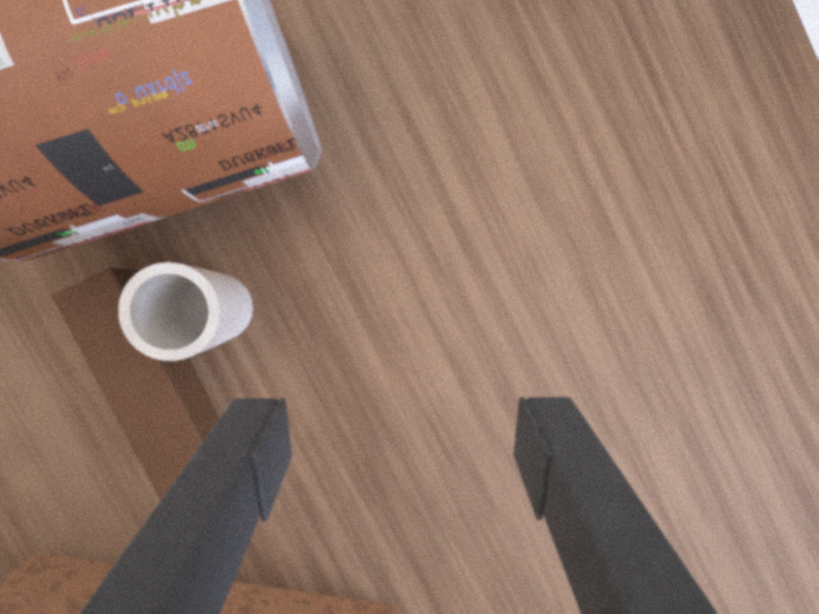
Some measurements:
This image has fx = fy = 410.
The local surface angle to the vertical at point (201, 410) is 0 deg.
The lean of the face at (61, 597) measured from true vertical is 0 deg.
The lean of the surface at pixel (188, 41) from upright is 67 deg.
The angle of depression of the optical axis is 86 deg.
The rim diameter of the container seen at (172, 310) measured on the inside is 1 inch.
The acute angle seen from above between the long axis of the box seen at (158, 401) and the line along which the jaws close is 65 deg.
